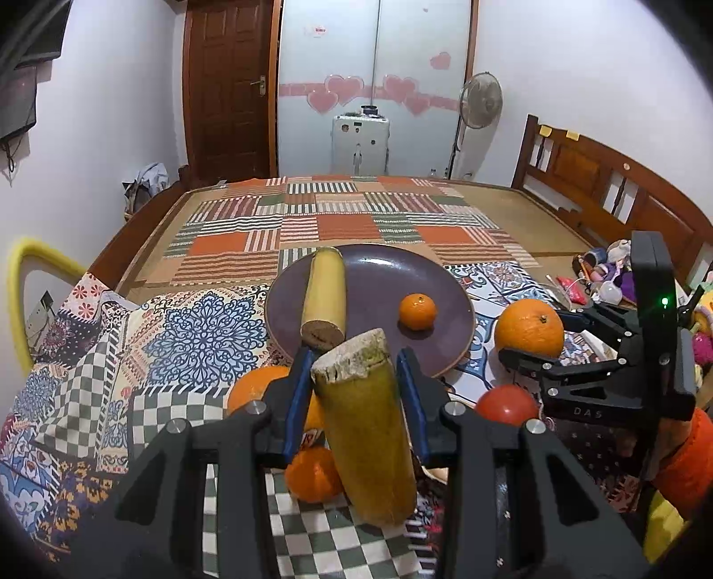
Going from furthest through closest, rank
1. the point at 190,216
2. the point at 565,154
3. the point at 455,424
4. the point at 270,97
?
1. the point at 270,97
2. the point at 565,154
3. the point at 190,216
4. the point at 455,424

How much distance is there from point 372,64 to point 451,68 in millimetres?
656

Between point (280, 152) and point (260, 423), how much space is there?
6.985 ft

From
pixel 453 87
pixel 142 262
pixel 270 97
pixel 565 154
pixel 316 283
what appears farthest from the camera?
pixel 453 87

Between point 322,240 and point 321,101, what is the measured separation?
152.6 centimetres

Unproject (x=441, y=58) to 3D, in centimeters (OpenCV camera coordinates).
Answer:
(66.1, -180.7, 150.0)

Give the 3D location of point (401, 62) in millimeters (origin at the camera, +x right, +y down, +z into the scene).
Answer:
(334, -1693, 1508)

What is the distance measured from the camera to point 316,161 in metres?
1.932

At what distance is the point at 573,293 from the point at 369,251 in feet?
2.342

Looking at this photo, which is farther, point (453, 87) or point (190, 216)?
point (453, 87)

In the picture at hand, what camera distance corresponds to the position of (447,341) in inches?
8.99

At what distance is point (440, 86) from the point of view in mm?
1663

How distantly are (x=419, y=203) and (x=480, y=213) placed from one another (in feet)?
0.881

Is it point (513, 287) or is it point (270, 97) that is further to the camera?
point (270, 97)

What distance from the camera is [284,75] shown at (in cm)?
145.8

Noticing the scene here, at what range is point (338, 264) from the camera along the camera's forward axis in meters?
0.272

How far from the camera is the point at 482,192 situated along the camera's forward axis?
128.6 cm

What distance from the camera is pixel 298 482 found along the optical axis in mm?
120

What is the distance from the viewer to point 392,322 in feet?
0.831

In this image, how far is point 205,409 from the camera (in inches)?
6.69

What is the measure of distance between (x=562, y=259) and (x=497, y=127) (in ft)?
4.295

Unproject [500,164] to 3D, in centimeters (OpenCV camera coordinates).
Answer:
(102.4, -88.8, 161.9)

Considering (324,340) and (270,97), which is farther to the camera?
(270,97)
